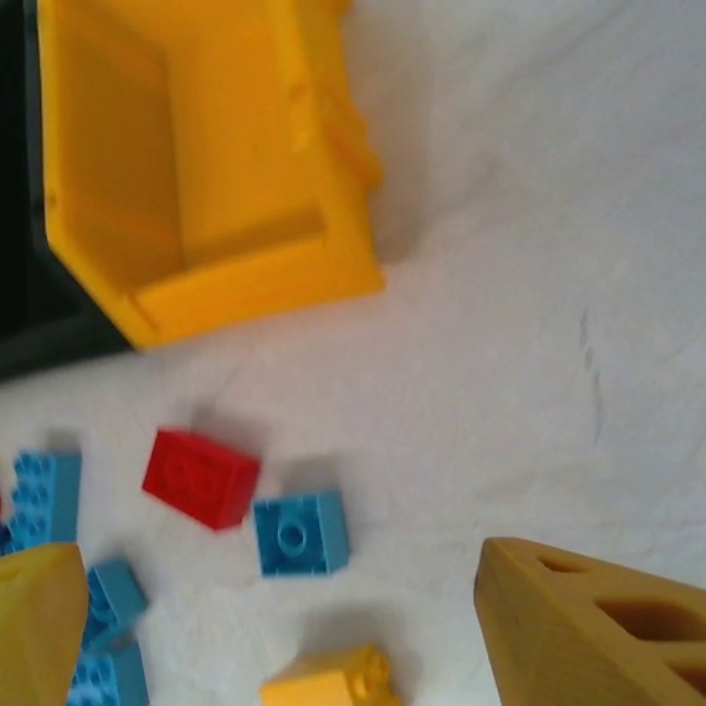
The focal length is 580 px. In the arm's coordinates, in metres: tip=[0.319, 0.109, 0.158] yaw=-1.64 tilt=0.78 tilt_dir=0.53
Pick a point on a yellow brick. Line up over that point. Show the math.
Yellow brick: pixel (327, 680)
Where the gripper would land: (467, 499)
Offset right in the picture ≈ -0.047 m
Offset up in the picture ≈ -0.063 m
Picture right, in the arm's axes = (cos(yaw), sin(yaw)) = (cos(-1.64), sin(-1.64)) = (-0.069, -0.998)
Picture up, in the arm's axes = (-sin(yaw), cos(yaw)) = (0.998, -0.069)
Move = offset right × picture right + offset up × picture up = -0.047 × (-0.069, -0.998) + (-0.063) × (0.998, -0.069) = (-0.060, 0.051) m
Goal = tip + move = (0.319, 0.109) + (-0.060, 0.051) = (0.259, 0.160) m
Distance to move = √((-0.060)² + 0.051²) = 0.079 m
Lined up before the move (within 0.02 m)? 0.079 ≥ 0.02, so no
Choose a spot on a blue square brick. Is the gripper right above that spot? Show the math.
Blue square brick: pixel (299, 534)
Where the gripper would land: (467, 499)
Offset right in the picture ≈ -0.066 m
Offset up in the picture ≈ -0.016 m
Picture right, in the arm's axes = (cos(yaw), sin(yaw)) = (cos(-1.64), sin(-1.64)) = (-0.069, -0.998)
Picture up, in the arm's axes = (-sin(yaw), cos(yaw)) = (0.998, -0.069)
Move = offset right × picture right + offset up × picture up = -0.066 × (-0.069, -0.998) + (-0.016) × (0.998, -0.069) = (-0.011, 0.067) m
Goal = tip + move = (0.319, 0.109) + (-0.011, 0.067) = (0.308, 0.176) m
Distance to move = √((-0.011)² + 0.067²) = 0.068 m
Lined up (within 0.02 m)? 0.068 ≥ 0.02, so no
